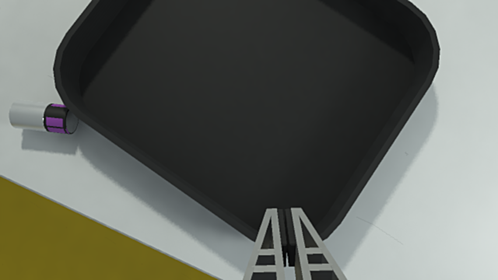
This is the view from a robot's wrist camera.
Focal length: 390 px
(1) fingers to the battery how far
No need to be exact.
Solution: Estimated at 27 cm.
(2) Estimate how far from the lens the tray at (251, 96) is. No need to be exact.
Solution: The camera is 36 cm from the tray.
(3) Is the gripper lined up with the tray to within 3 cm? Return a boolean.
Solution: False
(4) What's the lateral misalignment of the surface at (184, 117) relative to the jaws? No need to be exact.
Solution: 7 cm left, more or less.
